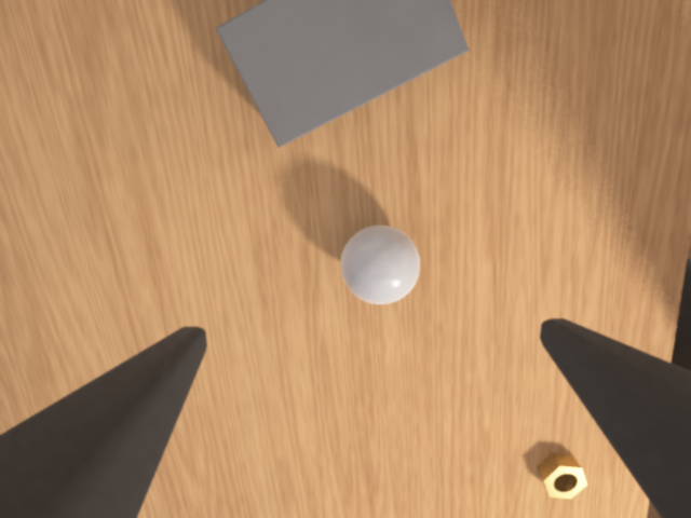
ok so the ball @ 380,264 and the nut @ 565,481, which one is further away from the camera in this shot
The more distant is the nut.
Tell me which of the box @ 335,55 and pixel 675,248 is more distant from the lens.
That would be pixel 675,248.
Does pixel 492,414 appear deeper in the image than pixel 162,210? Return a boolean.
true
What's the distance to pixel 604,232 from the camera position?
29.3cm or so.
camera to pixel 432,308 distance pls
Estimated at 30.7cm.
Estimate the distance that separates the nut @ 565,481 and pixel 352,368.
About 17.1cm.
